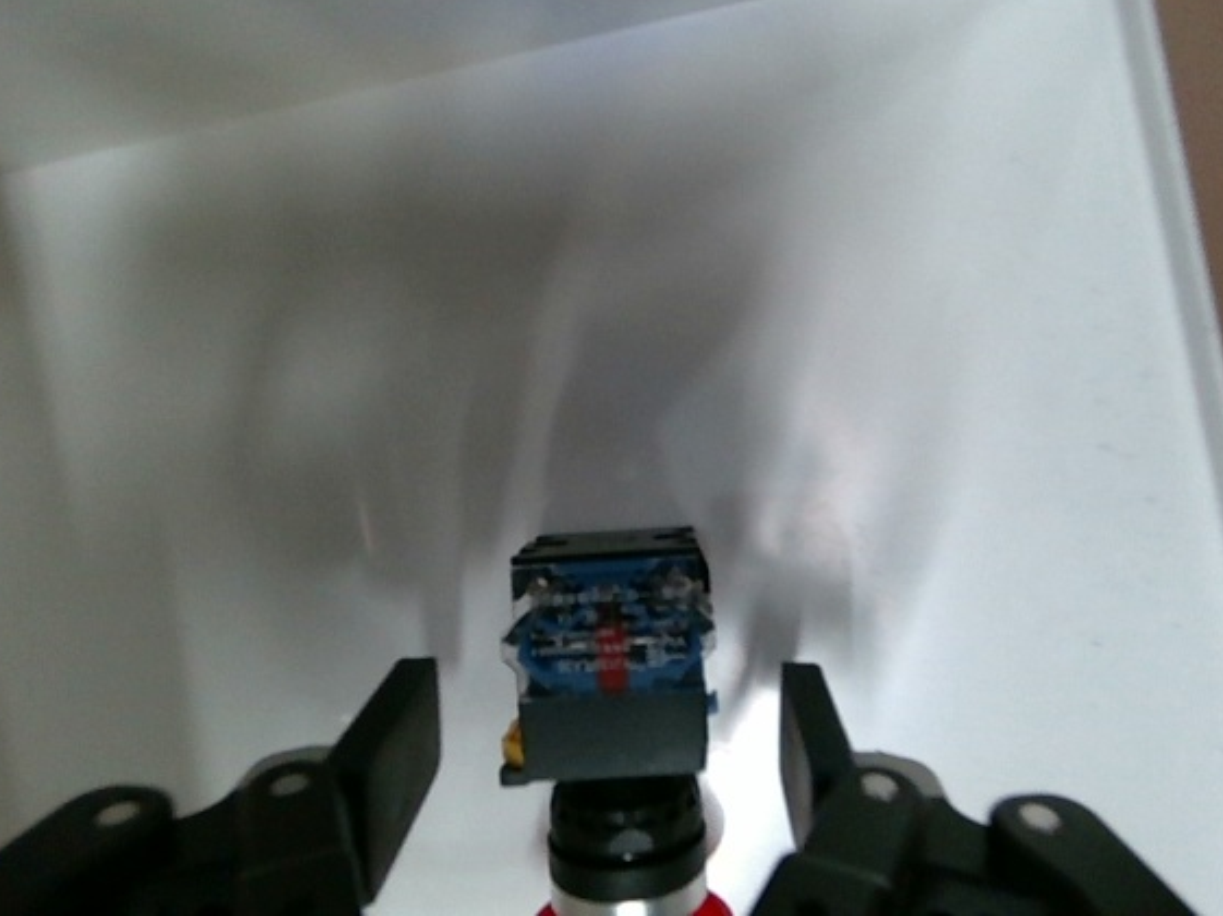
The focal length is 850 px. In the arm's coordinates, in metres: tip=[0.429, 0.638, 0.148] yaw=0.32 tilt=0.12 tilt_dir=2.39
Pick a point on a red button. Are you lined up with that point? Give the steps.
Red button: at (613, 666)
Going straight down, the gripper lands at: (614, 703)
Gap right in the image ≈ 0.003 m
Gap up in the image ≈ 0.015 m
Image right, in the arm's axes = (cos(yaw), sin(yaw)) = (cos(0.32), sin(0.32)) = (0.949, 0.315)
Image up, in the arm's axes = (-sin(yaw), cos(yaw)) = (-0.315, 0.949)
Move = gap right × image right + gap up × image up = 0.003 × (0.949, 0.315) + 0.015 × (-0.315, 0.949) = (-0.002, 0.015) m
Goal = tip + move = (0.429, 0.638) + (-0.002, 0.015) = (0.427, 0.653) m
Distance to move = √((-0.002)² + 0.015²) = 0.015 m
Lined up (within 0.02 m)? 0.015 < 0.02, so yes
